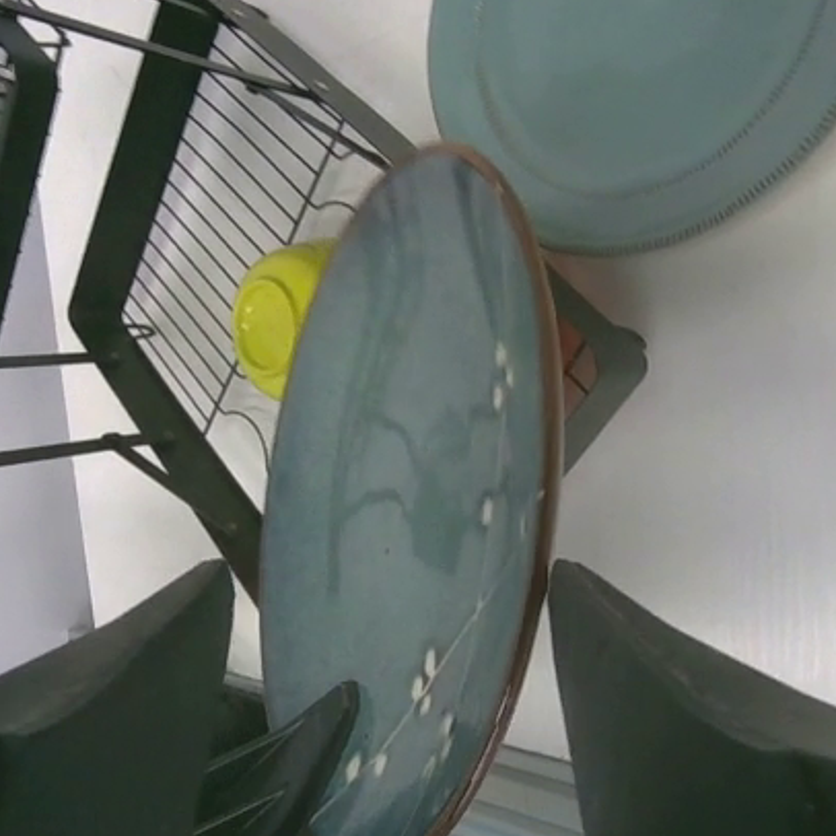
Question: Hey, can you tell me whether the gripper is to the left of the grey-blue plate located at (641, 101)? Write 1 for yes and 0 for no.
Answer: 1

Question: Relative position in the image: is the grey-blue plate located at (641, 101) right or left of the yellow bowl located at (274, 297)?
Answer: right

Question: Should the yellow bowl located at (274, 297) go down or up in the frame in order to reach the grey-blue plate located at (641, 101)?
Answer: up

